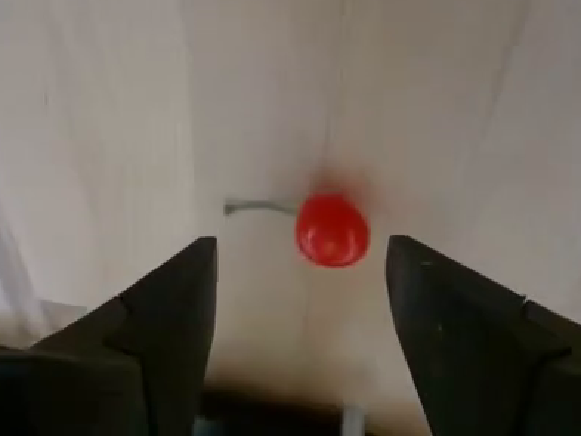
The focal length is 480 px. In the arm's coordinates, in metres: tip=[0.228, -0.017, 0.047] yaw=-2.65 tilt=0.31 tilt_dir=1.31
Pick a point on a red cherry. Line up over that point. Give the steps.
Red cherry: pixel (331, 222)
Going straight down, the gripper lands at: (314, 145)
Gap right in the image ≈ 0.008 m
Gap up in the image ≈ -0.021 m
Image right, in the arm's axes = (cos(yaw), sin(yaw)) = (cos(-2.65), sin(-2.65)) = (-0.882, -0.472)
Image up, in the arm's axes = (-sin(yaw), cos(yaw)) = (0.472, -0.882)
Move = gap right × image right + gap up × image up = 0.008 × (-0.882, -0.472) + (-0.021) × (0.472, -0.882) = (-0.017, 0.015) m
Goal = tip + move = (0.228, -0.017) + (-0.017, 0.015) = (0.211, -0.002) m
Distance to move = √((-0.017)² + 0.015²) = 0.023 m
Lined up before moving (within 0.02 m)? 0.023 ≥ 0.02, so no
